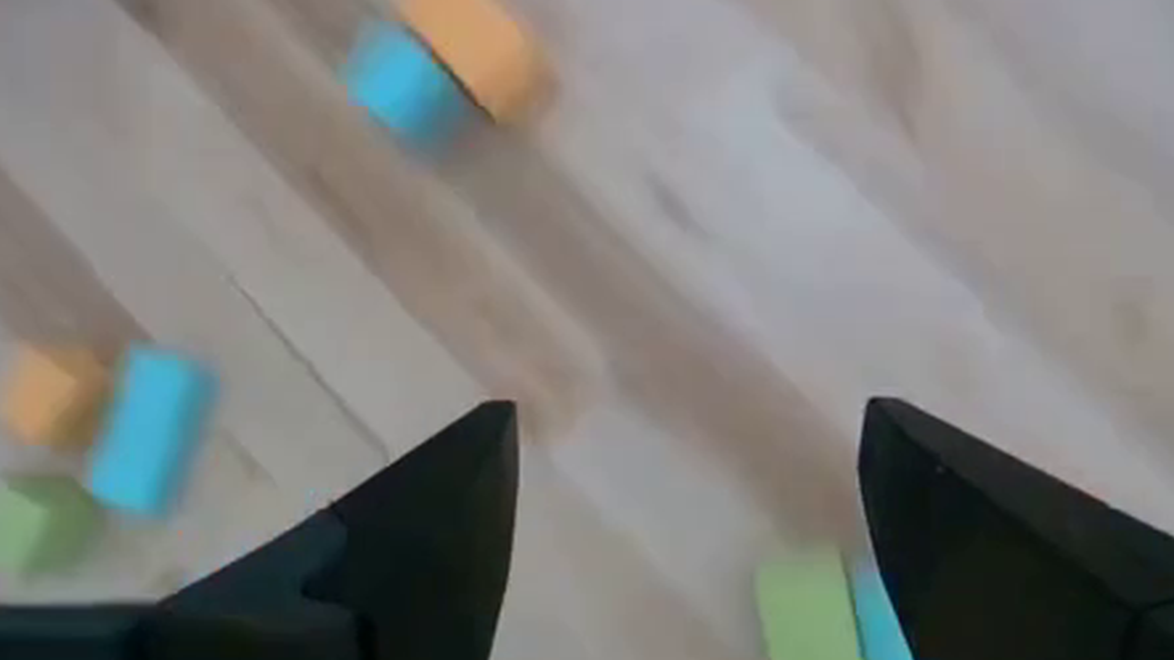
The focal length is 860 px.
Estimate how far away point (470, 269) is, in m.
0.336
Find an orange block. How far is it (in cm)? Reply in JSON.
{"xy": [457, 17], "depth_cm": 31.6}
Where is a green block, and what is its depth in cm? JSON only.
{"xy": [809, 632], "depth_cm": 27.7}
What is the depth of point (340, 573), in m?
0.063
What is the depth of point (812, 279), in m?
0.315
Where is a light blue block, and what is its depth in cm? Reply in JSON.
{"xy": [168, 388], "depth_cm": 33.4}
